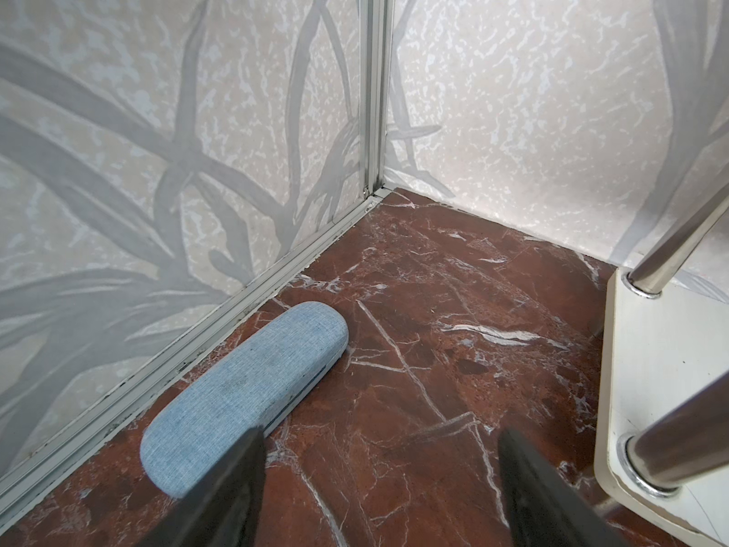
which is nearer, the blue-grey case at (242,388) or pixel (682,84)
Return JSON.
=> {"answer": "blue-grey case at (242,388)"}
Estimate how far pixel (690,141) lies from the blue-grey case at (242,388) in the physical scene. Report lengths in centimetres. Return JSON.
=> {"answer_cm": 49.2}
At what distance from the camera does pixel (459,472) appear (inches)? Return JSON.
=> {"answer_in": 8.6}
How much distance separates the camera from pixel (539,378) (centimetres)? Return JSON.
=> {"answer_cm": 26.8}
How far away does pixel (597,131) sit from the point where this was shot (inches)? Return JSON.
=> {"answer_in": 13.7}
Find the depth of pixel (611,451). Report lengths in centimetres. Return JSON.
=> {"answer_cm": 16.6}
